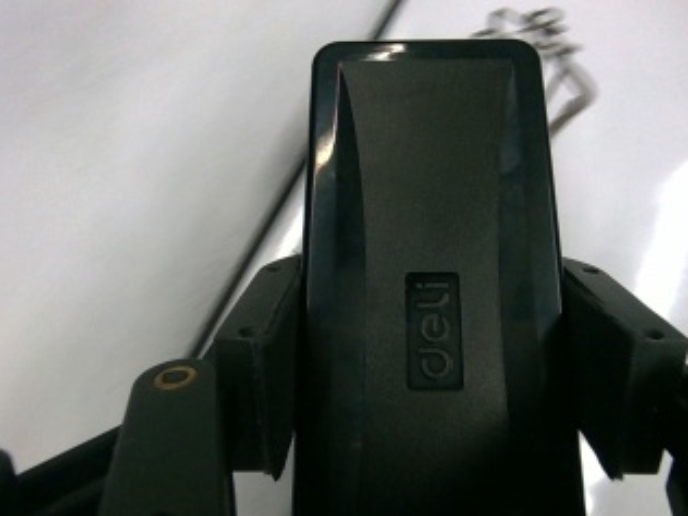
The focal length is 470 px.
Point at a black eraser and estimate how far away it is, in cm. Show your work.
Location: (430, 284)
Edge pixels: (308, 281), (558, 281)
Size in pixels = 558 - 308 = 250 px
Real size: about 4.2 cm
Distance = focal length * real size / size in pixels = 470 * 4.2 / 250 = 7.9 cm
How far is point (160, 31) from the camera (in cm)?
14.6
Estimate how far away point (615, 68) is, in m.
0.133
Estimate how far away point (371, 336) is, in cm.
7.5
